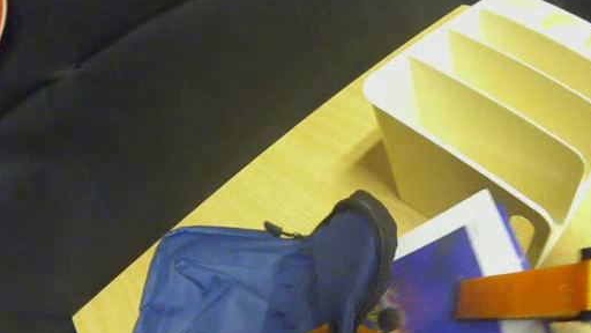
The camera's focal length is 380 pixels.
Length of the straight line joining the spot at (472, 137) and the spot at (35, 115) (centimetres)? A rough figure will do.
51 centimetres
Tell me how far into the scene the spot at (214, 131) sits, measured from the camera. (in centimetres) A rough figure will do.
54 centimetres
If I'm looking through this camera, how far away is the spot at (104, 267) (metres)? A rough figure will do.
0.53 metres
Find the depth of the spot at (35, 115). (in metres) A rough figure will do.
0.34 metres
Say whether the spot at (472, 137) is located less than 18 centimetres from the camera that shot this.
no
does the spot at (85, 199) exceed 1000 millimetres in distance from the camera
no
